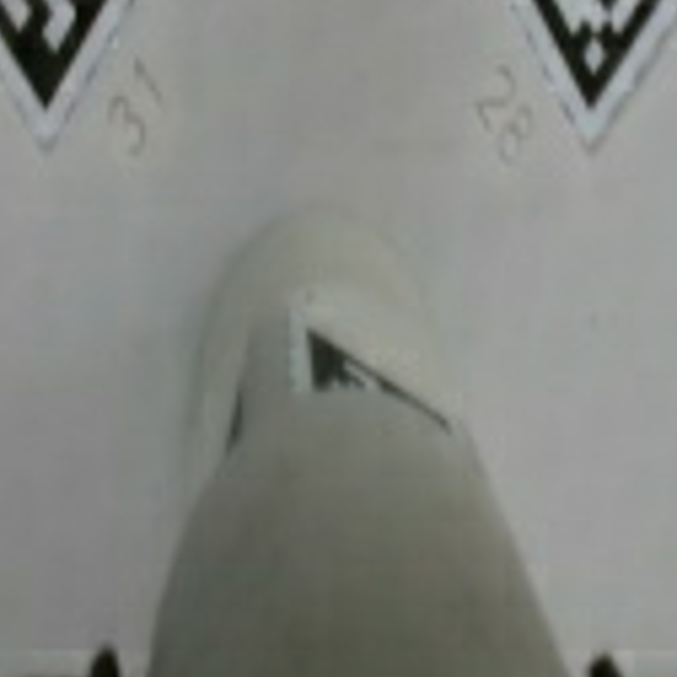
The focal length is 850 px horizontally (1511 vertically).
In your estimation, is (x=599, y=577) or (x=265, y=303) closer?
(x=265, y=303)

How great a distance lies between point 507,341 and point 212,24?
0.193 ft

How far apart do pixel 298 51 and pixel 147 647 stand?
0.066m

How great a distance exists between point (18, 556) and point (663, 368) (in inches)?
4.48

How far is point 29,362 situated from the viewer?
0.141m

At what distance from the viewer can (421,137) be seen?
141 millimetres

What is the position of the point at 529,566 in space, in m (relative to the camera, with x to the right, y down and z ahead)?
(0.034, 0.023, 0.156)

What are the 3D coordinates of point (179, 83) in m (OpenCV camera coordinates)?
(-0.026, -0.023, 0.135)

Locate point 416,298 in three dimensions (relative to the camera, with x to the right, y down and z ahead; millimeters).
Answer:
(13, -4, 144)

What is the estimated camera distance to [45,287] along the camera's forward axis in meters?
0.139

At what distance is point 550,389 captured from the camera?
15.0 cm

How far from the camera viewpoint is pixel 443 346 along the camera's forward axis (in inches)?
5.80

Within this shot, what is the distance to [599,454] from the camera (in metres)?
0.153

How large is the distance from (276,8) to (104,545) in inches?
2.38

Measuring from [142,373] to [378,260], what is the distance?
0.042 metres

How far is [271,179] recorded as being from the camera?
0.458ft

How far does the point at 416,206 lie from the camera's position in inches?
5.61

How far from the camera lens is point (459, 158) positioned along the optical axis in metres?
0.142

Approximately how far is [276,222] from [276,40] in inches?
0.67
